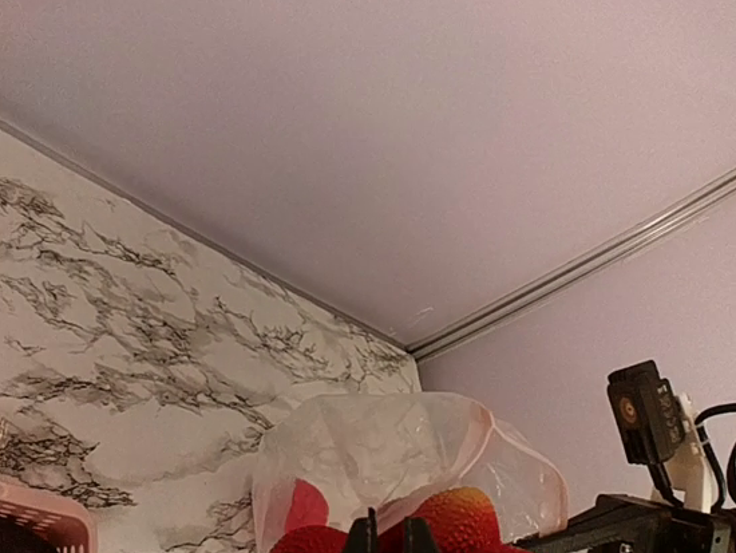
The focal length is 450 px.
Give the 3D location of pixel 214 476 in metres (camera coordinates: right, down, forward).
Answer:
(-0.148, 0.187, 0.385)

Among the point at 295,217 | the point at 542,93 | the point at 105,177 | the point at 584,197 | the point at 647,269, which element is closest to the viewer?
the point at 105,177

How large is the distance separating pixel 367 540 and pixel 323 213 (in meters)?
0.524

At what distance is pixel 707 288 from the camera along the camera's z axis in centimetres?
61.3

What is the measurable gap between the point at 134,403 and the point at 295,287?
13.98 inches

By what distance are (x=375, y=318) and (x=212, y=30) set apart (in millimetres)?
549

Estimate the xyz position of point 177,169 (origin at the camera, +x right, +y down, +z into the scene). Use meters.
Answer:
(-0.220, -0.125, 0.482)

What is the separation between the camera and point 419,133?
0.508m

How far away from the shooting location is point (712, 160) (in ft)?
1.969

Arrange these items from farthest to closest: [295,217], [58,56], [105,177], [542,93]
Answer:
[295,217] → [542,93] → [105,177] → [58,56]

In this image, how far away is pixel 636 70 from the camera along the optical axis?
18.11 inches

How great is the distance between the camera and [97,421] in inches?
12.43

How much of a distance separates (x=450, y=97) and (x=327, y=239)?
0.256m

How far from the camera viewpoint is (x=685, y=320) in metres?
0.619

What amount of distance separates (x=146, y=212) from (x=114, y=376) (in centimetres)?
21.1

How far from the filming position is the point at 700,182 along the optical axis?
64.2 centimetres

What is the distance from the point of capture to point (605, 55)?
0.443 meters

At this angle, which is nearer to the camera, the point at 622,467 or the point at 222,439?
the point at 222,439

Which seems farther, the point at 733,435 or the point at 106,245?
the point at 733,435

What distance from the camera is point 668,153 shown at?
578 millimetres

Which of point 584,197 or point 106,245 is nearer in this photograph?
point 106,245

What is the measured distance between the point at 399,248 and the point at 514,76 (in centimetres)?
29.8

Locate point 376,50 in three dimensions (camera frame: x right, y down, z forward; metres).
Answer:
(0.007, -0.227, 0.417)
